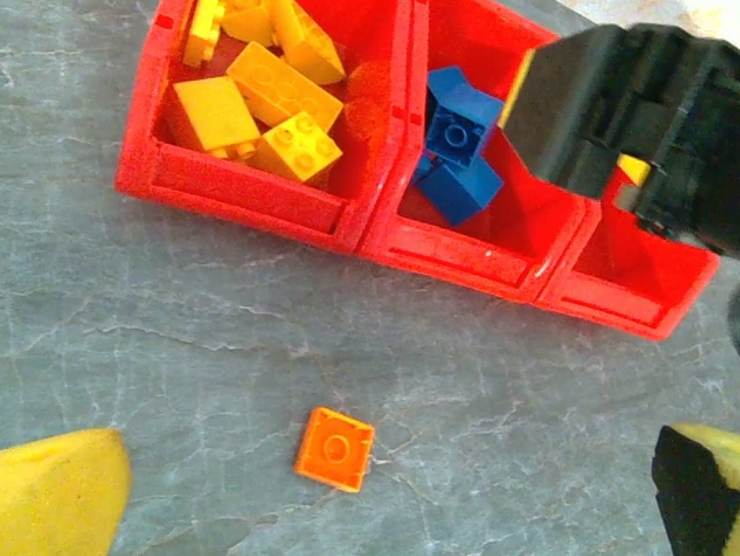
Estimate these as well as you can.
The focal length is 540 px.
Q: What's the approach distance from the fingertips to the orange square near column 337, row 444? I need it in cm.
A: approximately 12.8 cm
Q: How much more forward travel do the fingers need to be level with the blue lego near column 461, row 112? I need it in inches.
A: approximately 10.7 in
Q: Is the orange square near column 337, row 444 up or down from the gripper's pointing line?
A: down
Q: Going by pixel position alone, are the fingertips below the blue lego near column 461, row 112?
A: yes
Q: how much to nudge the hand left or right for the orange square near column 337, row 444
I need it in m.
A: left: 0.024 m
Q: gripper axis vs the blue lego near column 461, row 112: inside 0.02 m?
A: no
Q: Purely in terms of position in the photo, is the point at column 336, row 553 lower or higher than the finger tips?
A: lower
